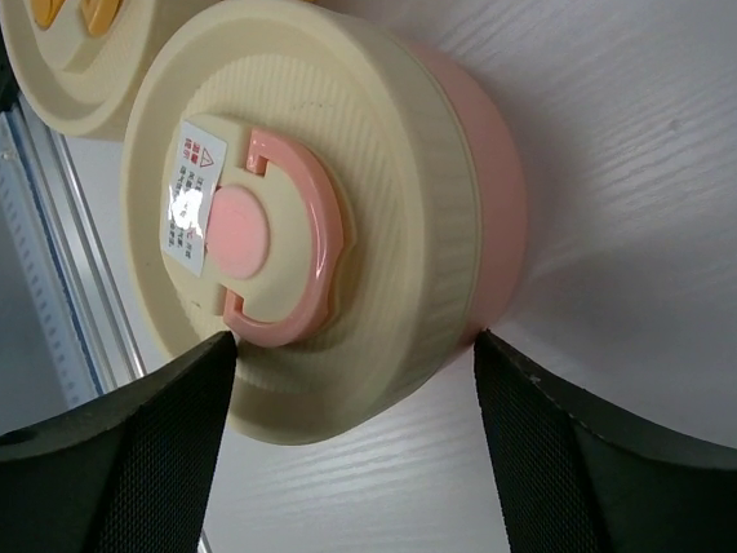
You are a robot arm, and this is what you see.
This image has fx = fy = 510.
Operator: What distance separates the pink lunch box at 380,180 from the camera? Answer in metres. Tell me briefly.
Robot: 0.11 meters from the camera.
Operator: Give me the range from the camera to the spot at pixel 254,105. Answer in metres. Tell me briefly.
Robot: 0.13 meters, roughly.
Operator: From the camera's point of view, which is nearer: the spot at pixel 404,461 or the spot at pixel 642,448? Tell me briefly.
Robot: It's the spot at pixel 642,448.
